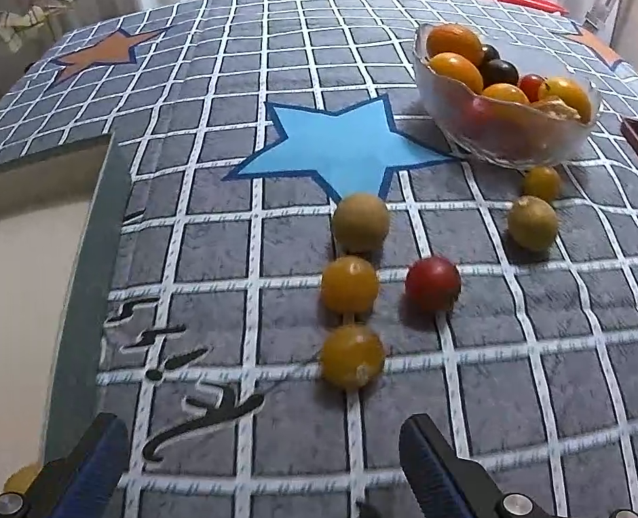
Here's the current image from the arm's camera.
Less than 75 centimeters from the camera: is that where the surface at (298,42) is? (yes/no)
yes
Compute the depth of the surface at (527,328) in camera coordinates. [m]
0.162 meters
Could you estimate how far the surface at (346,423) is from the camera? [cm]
14.0 centimeters
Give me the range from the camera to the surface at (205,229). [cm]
19.9 centimeters
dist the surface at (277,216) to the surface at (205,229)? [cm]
3.6 centimeters
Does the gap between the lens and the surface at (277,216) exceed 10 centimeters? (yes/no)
yes
